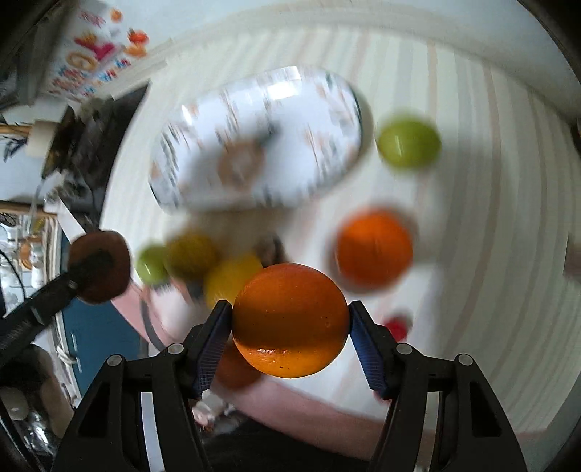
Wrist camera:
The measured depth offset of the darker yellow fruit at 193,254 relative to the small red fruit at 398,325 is twenty-six millimetres.
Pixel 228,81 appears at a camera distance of two hundred fifty-four millimetres.
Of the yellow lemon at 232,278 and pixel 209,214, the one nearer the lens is the yellow lemon at 232,278.
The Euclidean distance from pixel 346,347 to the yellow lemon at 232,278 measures one hundred twenty millimetres.
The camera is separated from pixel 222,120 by two hundred forty millimetres.
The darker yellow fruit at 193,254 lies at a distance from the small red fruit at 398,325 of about one hundred eighty-nine millimetres.
